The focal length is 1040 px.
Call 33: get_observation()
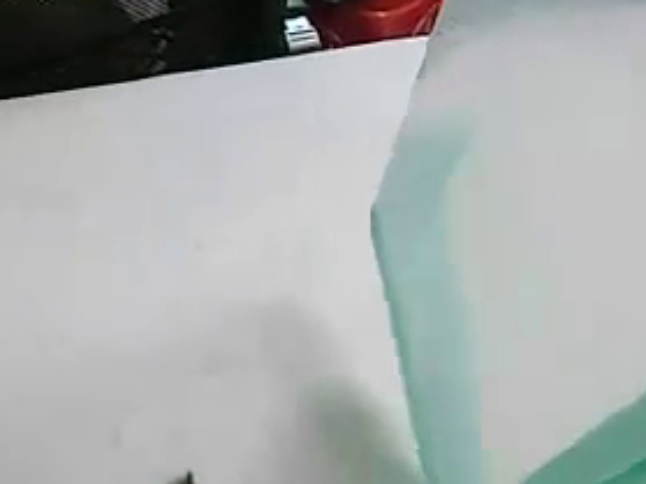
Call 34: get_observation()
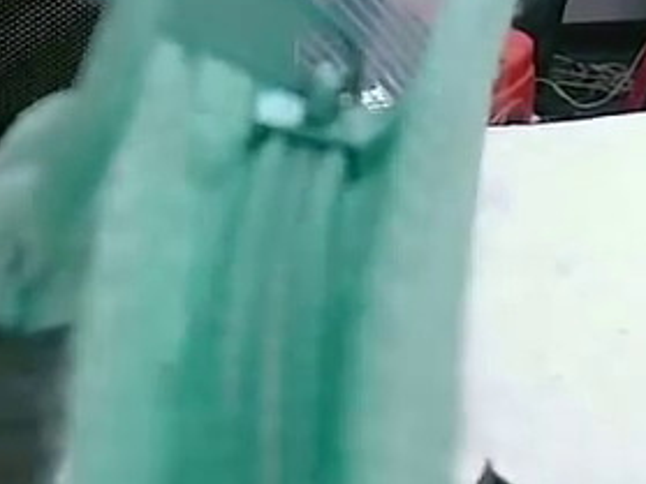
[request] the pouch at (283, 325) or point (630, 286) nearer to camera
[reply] The pouch at (283, 325) is the nearer one.
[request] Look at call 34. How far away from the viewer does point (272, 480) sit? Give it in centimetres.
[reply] 12.1 centimeters from the camera.
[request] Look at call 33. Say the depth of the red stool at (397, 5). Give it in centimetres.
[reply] 146.6 centimeters or so.
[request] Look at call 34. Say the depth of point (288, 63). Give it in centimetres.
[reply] About 13.9 centimeters.
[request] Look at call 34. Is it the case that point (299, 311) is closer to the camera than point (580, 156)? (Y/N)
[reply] Y
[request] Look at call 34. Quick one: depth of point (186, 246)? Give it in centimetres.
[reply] It's 12.6 centimeters away.
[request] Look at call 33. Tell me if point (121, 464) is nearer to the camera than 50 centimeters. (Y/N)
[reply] Y
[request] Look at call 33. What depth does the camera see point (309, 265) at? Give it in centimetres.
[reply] Looks like 43.3 centimeters.
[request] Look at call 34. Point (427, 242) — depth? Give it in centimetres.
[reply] Somewhere near 12.6 centimeters.
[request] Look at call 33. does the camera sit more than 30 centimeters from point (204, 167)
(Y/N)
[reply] Y
